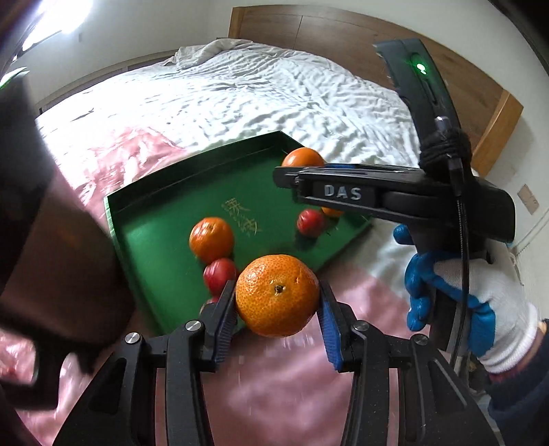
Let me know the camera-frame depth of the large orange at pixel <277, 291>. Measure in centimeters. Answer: 9.3 centimeters
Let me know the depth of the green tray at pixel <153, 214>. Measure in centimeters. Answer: 23.4 centimeters
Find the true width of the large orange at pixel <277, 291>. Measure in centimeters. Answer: 4.1 centimeters
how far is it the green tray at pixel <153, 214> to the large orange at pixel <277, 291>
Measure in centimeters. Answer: 21.6 centimeters
